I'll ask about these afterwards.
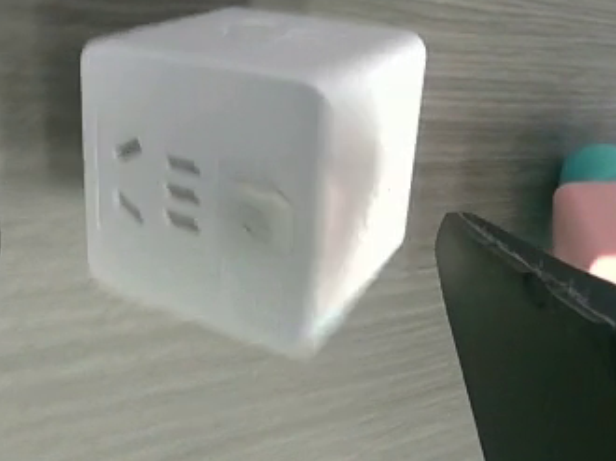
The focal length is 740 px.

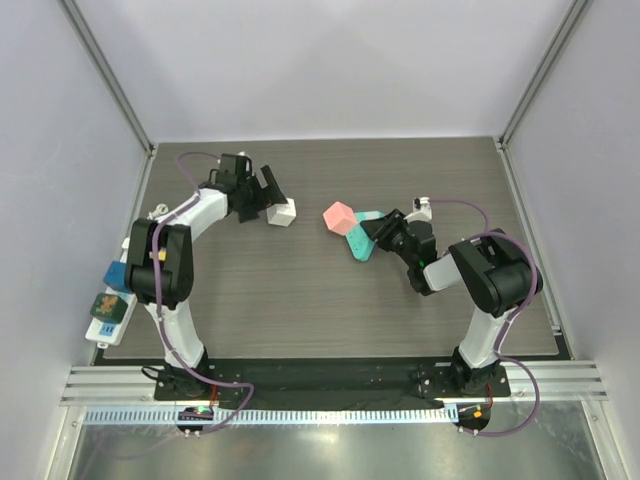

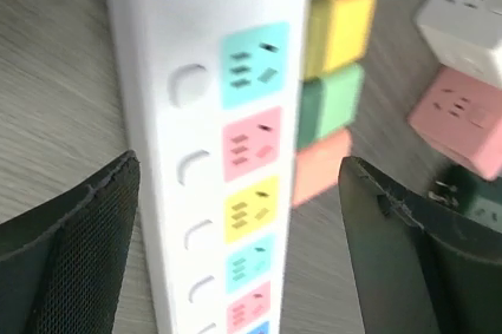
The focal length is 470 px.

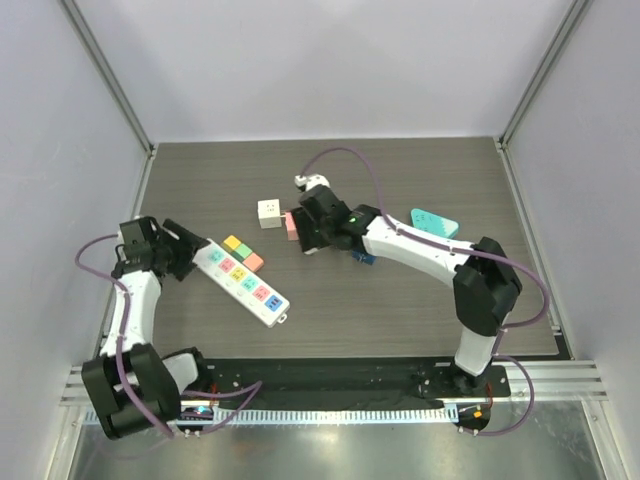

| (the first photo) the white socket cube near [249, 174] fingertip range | 1.7 centimetres |
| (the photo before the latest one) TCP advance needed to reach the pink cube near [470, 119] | 11.6 centimetres |
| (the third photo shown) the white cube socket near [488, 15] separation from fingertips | 20.2 centimetres |
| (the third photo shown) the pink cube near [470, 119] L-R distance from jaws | right: 15.8 centimetres |
